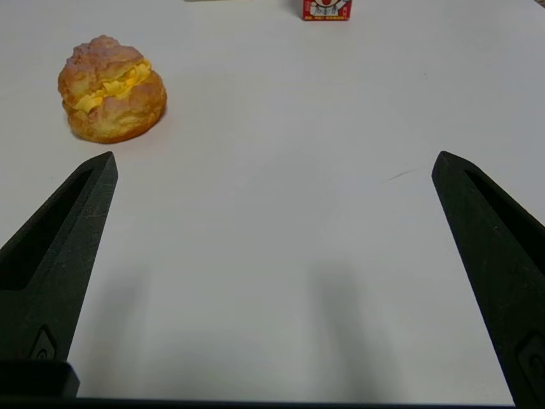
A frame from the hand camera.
Considering only horizontal position, should the puff be moved right or left to be centred in the frame?
=> right
Is the puff too wide for fingers limited to a 200 millimetres opening? Return a boolean.
=> false
